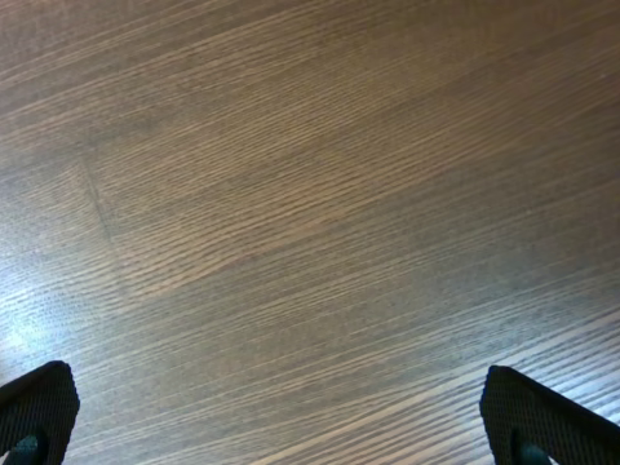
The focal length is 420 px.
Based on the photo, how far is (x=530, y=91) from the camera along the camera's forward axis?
276mm

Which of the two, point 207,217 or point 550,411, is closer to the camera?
point 550,411

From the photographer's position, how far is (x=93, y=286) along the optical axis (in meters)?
0.26

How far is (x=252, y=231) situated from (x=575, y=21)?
0.814 feet

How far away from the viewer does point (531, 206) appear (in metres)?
0.27

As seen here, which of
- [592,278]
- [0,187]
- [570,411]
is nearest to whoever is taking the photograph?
[570,411]

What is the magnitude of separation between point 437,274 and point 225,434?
16.6 centimetres

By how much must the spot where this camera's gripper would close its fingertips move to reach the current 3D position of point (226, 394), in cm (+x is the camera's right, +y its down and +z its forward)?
(-4.5, 6.7, 16.3)

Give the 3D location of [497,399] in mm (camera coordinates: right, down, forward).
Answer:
(40, 36, 92)

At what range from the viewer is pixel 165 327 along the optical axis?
257 mm

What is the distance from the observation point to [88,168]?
0.26 metres

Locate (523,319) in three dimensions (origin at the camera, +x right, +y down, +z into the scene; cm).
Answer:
(13.3, 5.5, 27.1)

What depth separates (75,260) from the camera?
25.5cm

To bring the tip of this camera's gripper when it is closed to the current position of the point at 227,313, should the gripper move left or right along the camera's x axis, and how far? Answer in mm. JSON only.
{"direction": "left", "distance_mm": 45}

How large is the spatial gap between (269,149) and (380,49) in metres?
0.10

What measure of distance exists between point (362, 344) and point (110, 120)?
0.21 meters

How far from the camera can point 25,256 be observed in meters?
0.25

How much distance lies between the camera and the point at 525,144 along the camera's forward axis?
0.28 meters

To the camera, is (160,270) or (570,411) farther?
(160,270)

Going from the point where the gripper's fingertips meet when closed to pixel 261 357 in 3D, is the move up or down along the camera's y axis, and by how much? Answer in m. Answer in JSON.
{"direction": "down", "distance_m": 0.043}

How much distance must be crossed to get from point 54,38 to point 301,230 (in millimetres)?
204

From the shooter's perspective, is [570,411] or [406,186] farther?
[406,186]

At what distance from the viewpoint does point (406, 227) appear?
268mm

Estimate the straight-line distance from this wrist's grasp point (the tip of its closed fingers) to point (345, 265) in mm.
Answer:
173

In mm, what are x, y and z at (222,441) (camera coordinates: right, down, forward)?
(-55, 130, 257)

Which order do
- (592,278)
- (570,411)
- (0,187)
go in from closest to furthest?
(570,411)
(0,187)
(592,278)

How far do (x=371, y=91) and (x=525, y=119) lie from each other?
10.0 cm
